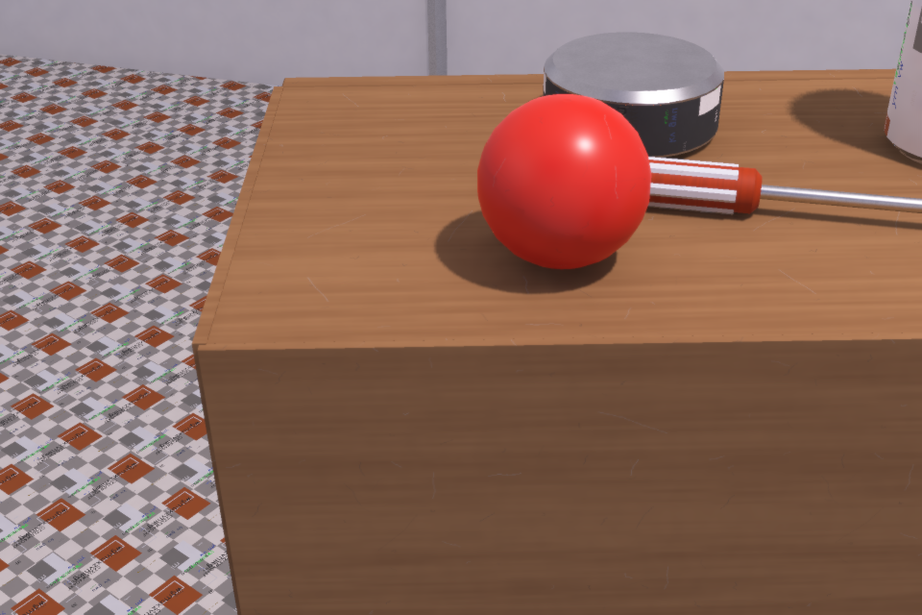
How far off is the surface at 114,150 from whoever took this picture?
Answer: Somewhere near 3876 millimetres.
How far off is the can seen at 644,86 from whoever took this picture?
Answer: Somewhere near 513 millimetres.
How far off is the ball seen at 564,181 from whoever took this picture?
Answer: Somewhere near 405 millimetres.
